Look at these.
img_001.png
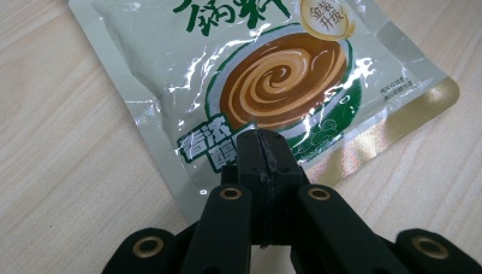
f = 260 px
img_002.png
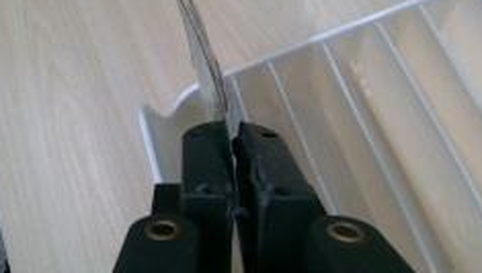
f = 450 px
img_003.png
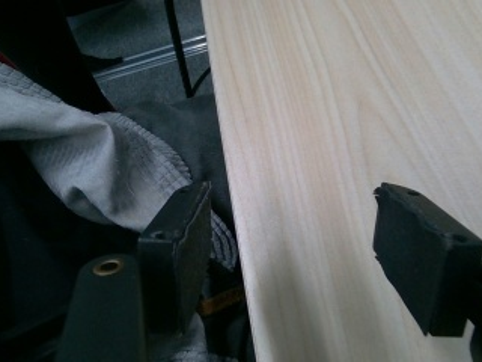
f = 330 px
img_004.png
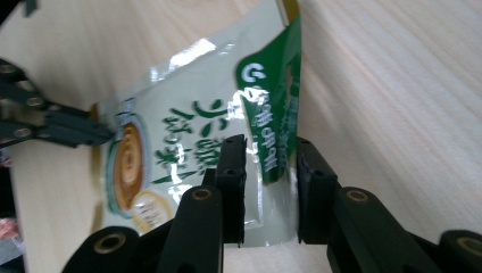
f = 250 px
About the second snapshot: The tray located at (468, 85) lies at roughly 22.2cm from the camera.
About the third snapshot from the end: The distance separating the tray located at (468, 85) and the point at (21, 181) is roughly 27.1cm.
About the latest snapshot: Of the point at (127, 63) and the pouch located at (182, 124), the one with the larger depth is the point at (127, 63).
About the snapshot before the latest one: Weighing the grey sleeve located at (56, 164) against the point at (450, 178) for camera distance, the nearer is the point at (450, 178).
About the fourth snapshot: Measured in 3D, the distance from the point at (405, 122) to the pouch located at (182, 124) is 12.4cm.
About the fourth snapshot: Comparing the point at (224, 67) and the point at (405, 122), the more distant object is the point at (224, 67).
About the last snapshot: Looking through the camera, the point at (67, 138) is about 17.1cm away.
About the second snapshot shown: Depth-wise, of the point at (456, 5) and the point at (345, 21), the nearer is the point at (456, 5).
